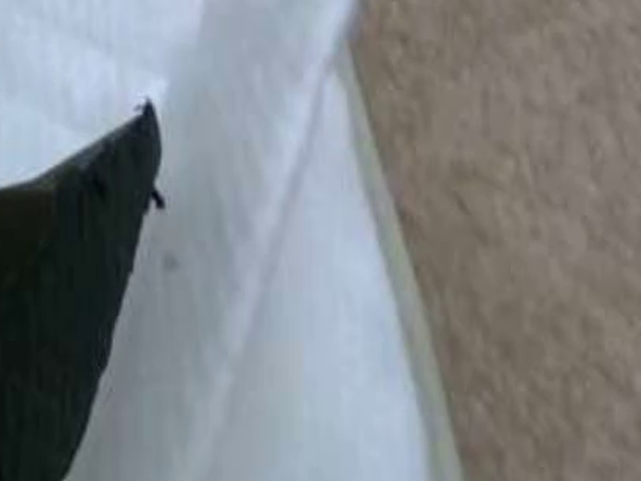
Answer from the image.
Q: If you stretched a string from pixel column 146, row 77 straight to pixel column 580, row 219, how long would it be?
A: 12.7 centimetres.
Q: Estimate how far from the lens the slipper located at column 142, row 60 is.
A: 19.5 centimetres.
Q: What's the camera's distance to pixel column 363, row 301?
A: 17.7 centimetres.
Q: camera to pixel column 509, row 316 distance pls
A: 19.8 centimetres.
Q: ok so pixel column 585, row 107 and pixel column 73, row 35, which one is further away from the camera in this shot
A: Pixel column 585, row 107.
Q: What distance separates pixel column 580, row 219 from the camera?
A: 22.2 centimetres.
